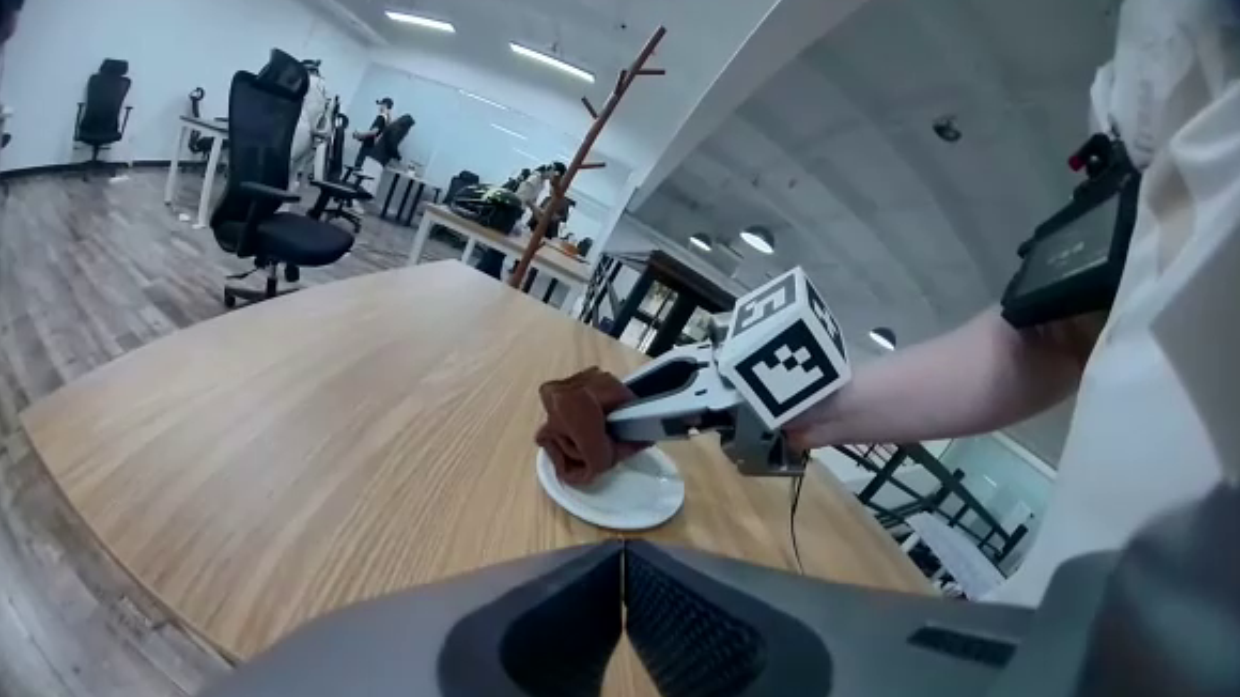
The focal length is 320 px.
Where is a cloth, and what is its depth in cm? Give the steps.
Location: (580, 426)
Edges: (543, 448), (632, 393)
Apparent size = √((632 - 543)² + (448 - 393)²) = 105 px
Real size ≈ 9.2 cm
Depth = focal length · real size / apparent size = 320 · 9.2 / 105 = 28.0 cm
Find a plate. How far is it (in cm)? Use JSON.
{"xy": [621, 497], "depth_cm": 28.2}
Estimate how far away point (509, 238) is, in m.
1.724
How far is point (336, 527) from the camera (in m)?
0.131
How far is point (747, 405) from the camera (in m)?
0.219
